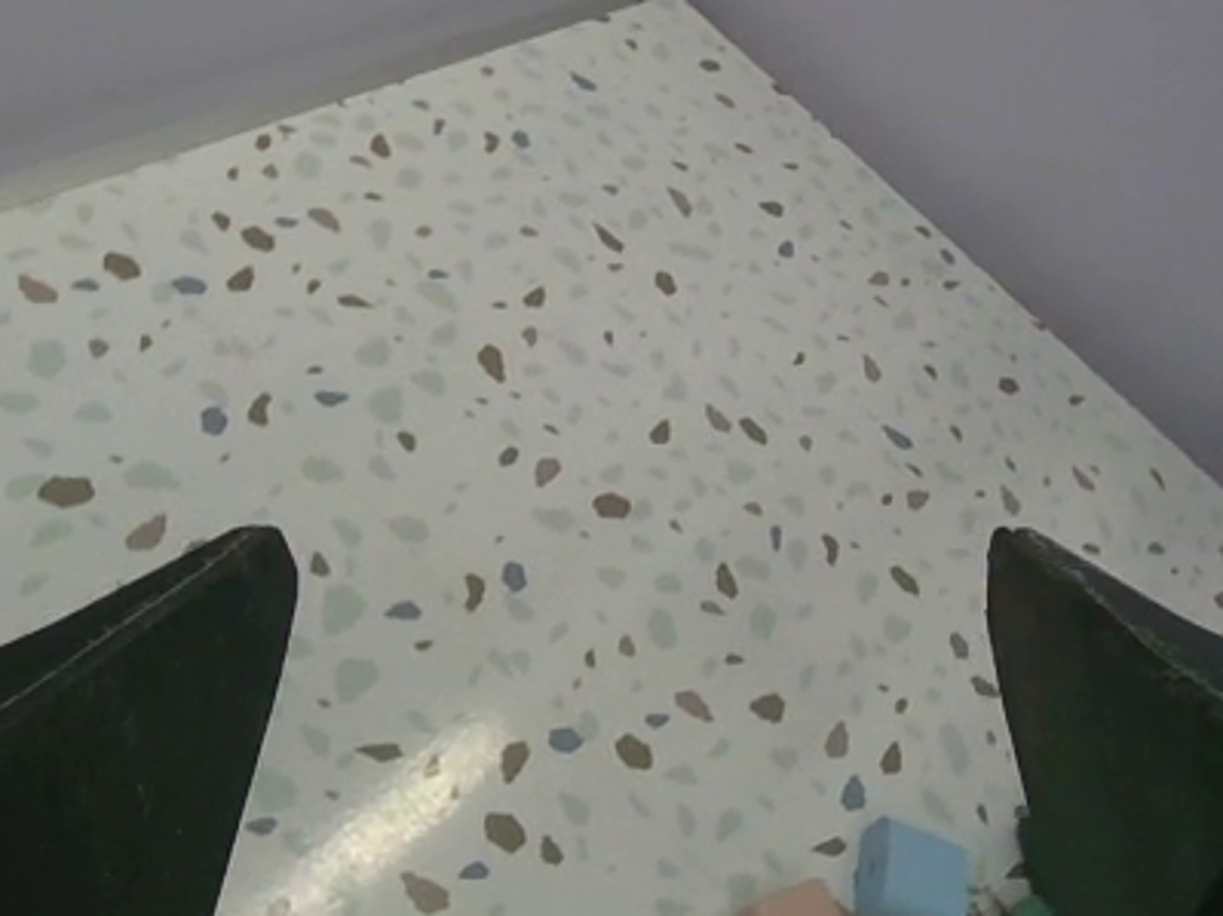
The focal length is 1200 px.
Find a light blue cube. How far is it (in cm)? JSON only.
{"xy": [914, 874], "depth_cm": 52.8}
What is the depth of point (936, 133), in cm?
92.2
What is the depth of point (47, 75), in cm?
57.0
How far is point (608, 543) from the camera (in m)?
0.605
